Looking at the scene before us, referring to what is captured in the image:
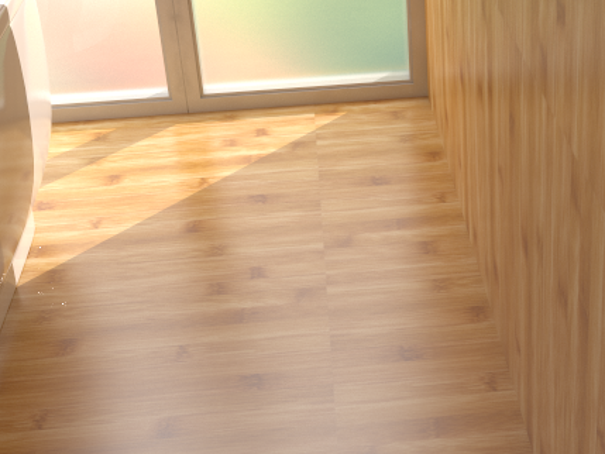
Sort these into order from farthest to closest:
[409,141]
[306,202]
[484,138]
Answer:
[409,141] > [306,202] > [484,138]

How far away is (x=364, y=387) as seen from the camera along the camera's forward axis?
2324mm

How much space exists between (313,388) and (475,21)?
30.7 inches

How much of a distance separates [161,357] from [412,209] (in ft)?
2.65

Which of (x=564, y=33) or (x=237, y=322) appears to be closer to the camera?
(x=564, y=33)

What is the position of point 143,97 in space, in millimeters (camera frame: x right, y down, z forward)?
(-453, -366, 3696)

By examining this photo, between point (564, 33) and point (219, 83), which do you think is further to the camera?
point (219, 83)

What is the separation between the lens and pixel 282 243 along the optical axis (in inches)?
114

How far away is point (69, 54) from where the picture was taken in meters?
3.67

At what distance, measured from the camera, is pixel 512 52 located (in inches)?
79.8

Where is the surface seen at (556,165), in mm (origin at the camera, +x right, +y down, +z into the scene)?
(347, -84, 1704)

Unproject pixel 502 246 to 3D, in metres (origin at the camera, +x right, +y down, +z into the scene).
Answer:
(0.37, 0.03, 2.30)

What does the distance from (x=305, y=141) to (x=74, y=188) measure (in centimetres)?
63

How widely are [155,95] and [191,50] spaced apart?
0.18 m

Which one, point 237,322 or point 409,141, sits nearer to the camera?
point 237,322

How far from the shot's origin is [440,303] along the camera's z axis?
2.58 m

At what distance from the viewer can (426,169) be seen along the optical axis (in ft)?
10.5

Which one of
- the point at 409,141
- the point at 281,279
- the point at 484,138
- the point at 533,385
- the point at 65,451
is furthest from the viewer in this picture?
the point at 409,141

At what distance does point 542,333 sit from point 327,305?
0.77m

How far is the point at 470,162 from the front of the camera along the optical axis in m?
2.73

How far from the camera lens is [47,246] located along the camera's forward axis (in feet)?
9.77

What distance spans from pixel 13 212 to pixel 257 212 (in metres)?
0.69

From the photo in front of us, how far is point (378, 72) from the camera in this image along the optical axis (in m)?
3.70
